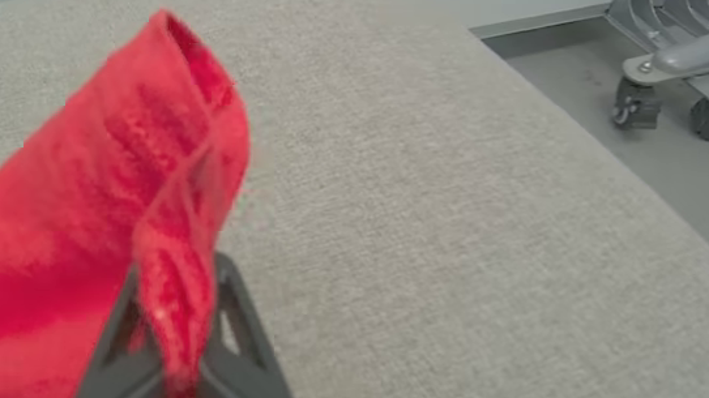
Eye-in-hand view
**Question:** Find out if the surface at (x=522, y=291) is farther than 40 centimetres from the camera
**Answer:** nope

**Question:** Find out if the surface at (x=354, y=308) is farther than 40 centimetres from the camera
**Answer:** nope

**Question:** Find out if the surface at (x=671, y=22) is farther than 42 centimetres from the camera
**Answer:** yep

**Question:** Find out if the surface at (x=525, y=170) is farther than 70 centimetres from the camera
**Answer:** nope

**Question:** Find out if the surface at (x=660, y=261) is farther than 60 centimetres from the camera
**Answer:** nope

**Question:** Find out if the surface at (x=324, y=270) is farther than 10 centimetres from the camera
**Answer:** yep

